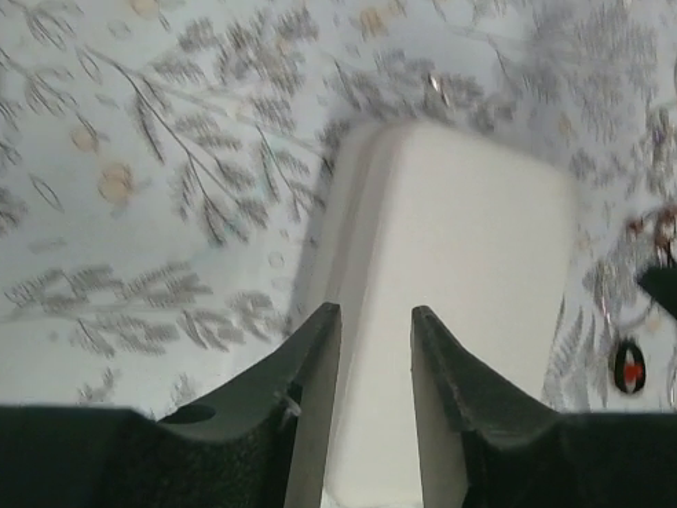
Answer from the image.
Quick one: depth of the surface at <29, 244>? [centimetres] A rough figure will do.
It's roughly 20 centimetres from the lens.
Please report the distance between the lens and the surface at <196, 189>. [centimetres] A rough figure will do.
About 22 centimetres from the camera.
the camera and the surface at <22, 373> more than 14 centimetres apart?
Yes.
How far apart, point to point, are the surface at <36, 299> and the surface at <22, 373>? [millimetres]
Best guess: 27 millimetres.
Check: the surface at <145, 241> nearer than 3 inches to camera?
No.
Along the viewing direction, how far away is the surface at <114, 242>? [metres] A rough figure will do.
Estimated at 0.21 metres.
